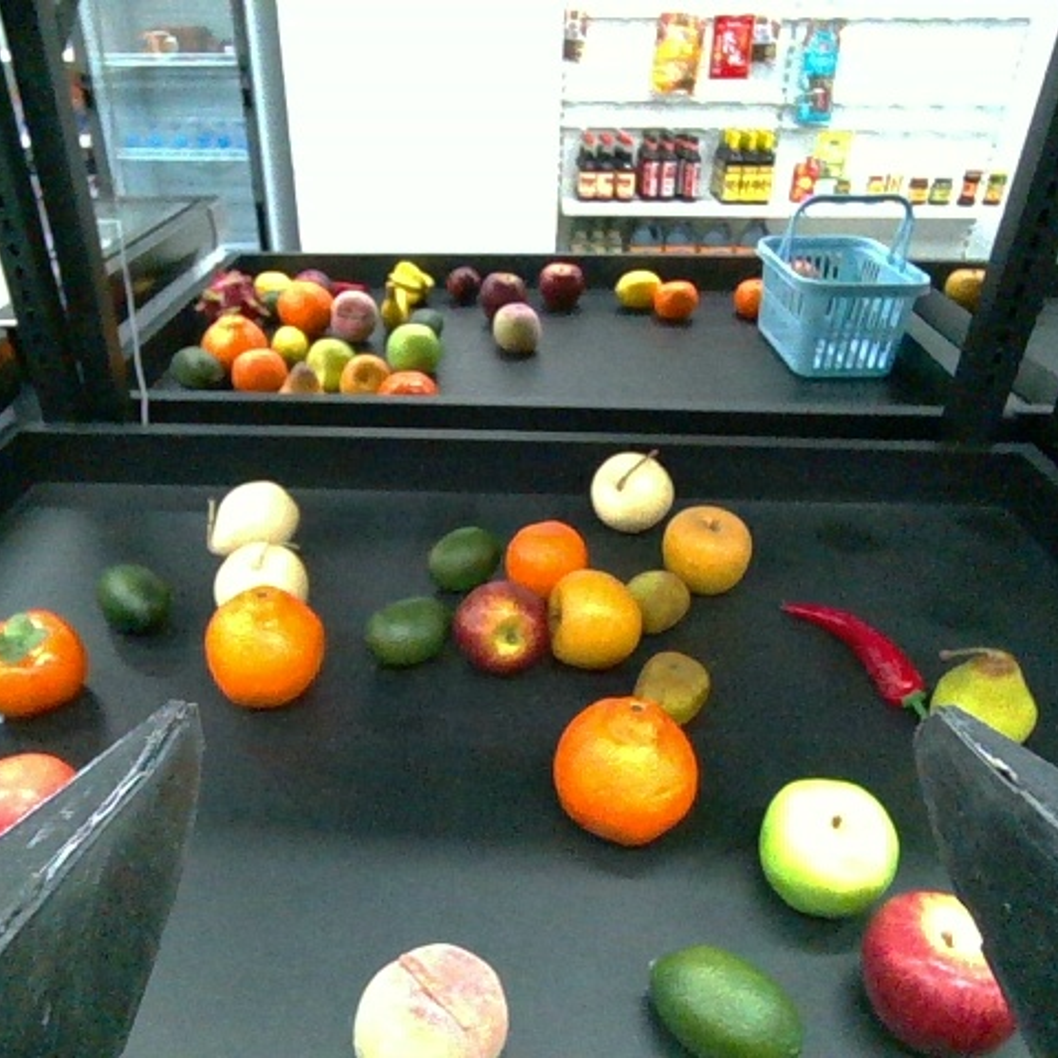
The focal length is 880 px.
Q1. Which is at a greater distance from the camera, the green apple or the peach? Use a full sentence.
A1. Between the green apple and the peach, the object deeper in the scene is the green apple.

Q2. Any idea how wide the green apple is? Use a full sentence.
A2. From the image, the width of the green apple is estimated at 85 mm.

